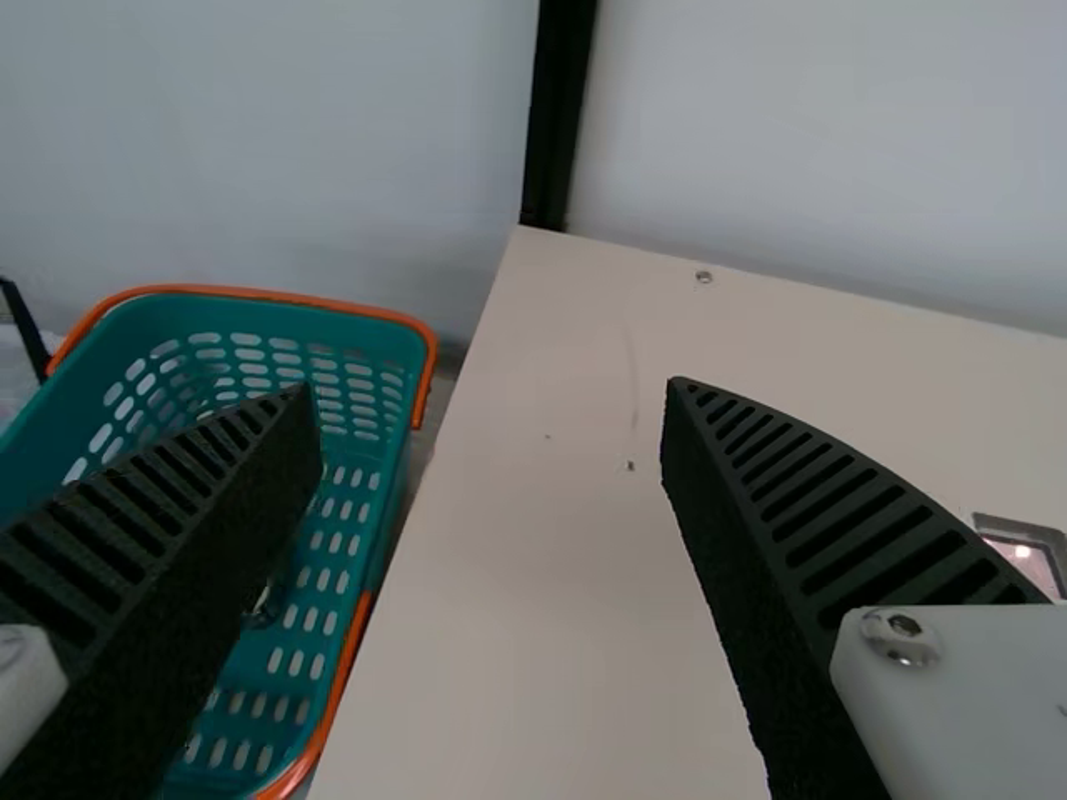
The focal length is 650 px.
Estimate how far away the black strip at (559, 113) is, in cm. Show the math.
Real size ≈ 3.9 cm
Endpoints: (530, 110), (580, 116)
Size in the image = √((580 − 530)² + (116 − 110)²) = 50 px
Distance = focal length × real size / size in the image = 650 × 3.9 / 50 = 50.7 cm
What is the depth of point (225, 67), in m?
0.56
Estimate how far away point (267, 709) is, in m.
0.52
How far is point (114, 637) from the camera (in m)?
0.07
